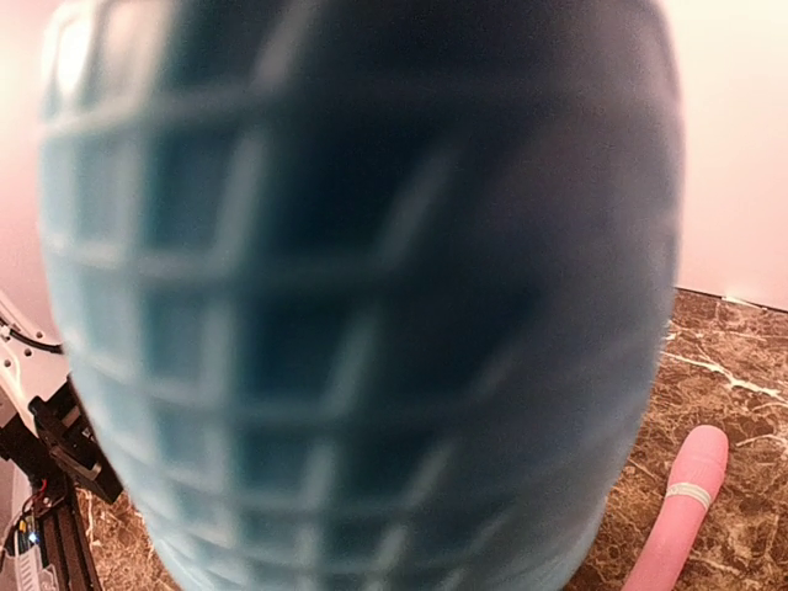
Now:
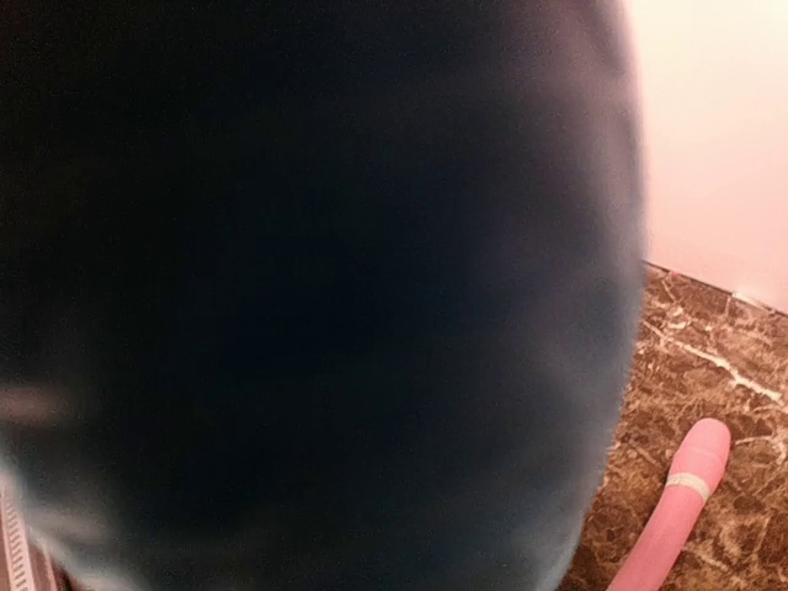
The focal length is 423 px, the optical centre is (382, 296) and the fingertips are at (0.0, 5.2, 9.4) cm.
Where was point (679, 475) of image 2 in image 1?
[677, 485]
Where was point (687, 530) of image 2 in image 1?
[690, 539]
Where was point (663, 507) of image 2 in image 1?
[663, 519]
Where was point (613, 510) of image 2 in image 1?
[615, 527]
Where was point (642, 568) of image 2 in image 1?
[645, 582]
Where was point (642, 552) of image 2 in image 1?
[644, 566]
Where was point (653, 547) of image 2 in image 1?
[655, 560]
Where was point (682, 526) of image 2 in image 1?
[684, 535]
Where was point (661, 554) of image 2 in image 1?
[664, 566]
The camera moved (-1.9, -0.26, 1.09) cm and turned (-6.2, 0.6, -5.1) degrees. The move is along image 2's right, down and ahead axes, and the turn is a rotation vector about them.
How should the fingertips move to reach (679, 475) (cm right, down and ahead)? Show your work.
Same point in image 1: (677, 485)
Lens distortion: too large to triangulate
Estimated depth ~ 23.6 cm
Right of the camera ~ 21.6 cm
Down from the camera ~ 13.0 cm
Offset = (right, down, depth) - fingertips = (21.6, 13.0, 23.6) - (0.0, 5.2, 9.4) = (21.6, 7.8, 14.2) cm
Is that point where the fingertips would close? no
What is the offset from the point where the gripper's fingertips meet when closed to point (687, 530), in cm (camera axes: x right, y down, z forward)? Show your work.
Same point in image 1: (690, 539)
Lens distortion: too large to triangulate
Estimated depth ~ 20.6 cm
Right of the camera ~ 20.9 cm
Down from the camera ~ 16.0 cm
Offset = (right, down, depth) - fingertips = (20.9, 16.0, 20.6) - (0.0, 5.2, 9.4) = (20.9, 10.8, 11.2) cm
Is that point where the fingertips would close? no
